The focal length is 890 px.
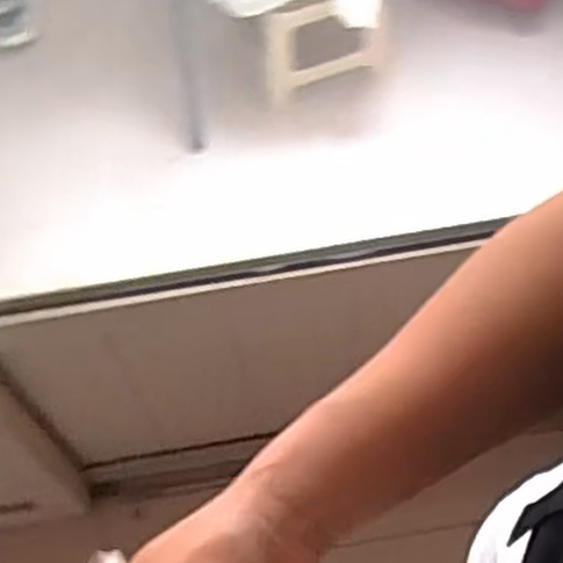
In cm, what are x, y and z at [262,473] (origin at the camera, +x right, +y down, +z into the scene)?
(-0.8, 8.2, 38.0)

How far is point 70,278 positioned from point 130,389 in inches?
30.90

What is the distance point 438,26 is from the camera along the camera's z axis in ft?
6.115

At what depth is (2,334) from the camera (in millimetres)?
986

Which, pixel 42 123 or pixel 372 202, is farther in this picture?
pixel 372 202

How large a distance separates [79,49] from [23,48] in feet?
0.427

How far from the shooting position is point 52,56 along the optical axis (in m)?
1.889

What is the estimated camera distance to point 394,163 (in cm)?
200.1

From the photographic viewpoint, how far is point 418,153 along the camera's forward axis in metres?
2.011

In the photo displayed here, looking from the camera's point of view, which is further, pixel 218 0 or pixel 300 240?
pixel 300 240

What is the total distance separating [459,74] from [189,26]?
596 mm

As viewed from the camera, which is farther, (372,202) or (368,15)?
(372,202)

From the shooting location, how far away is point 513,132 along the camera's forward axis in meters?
2.042

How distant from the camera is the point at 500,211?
210.5 cm

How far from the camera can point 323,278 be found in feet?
3.229

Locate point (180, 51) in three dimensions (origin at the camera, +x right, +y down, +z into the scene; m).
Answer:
(-0.201, -0.459, 1.798)

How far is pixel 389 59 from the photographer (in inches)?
73.34

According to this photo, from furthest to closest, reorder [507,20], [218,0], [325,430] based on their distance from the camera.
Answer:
[507,20]
[218,0]
[325,430]

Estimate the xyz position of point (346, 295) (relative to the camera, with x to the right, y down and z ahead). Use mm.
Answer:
(75, 16, 1029)

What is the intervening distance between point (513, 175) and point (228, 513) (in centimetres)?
185.3

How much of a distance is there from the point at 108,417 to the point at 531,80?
124.8cm

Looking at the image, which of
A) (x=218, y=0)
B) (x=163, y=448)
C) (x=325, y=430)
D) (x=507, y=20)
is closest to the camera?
(x=325, y=430)

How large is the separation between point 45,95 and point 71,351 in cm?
94.4
